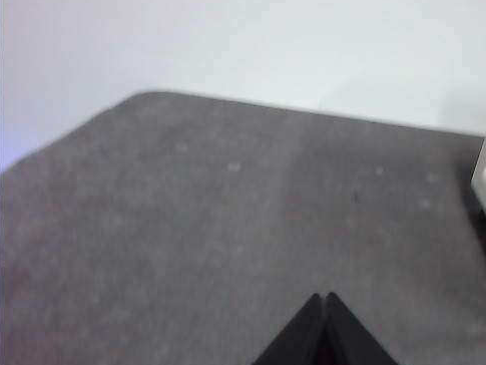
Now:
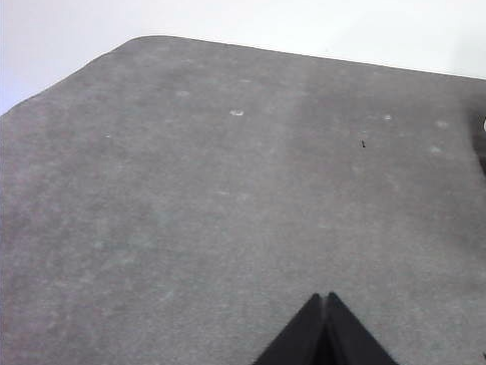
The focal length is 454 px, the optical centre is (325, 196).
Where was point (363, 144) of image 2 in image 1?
[355, 198]
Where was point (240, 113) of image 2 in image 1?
[238, 167]
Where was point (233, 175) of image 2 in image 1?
[230, 229]
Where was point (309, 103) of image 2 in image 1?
[303, 157]
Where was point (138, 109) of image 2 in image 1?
[139, 163]
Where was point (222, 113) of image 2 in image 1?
[220, 167]
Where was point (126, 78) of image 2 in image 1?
[128, 133]
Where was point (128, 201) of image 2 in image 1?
[126, 254]
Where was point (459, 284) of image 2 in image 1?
[449, 339]
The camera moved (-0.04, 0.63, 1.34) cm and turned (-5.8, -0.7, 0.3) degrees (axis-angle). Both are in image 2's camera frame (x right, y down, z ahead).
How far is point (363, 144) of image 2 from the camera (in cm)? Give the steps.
Match in image 1: (355, 198)
Lens distortion: small
Without the rotation = (355, 198) rotated by (5.8, 0.7, -0.3) degrees = (361, 152)
Disparity in y = 152 - 144 = 8 px, too small to triangulate
Depth by eye ≈ 47.6 cm
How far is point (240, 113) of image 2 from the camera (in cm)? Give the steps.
Match in image 1: (238, 167)
Lens distortion: small
Without the rotation = (238, 167) rotated by (5.8, 0.7, -0.3) degrees = (242, 121)
Disparity in y = 121 - 113 = 8 px, too small to triangulate
Depth by eye ≈ 50.2 cm
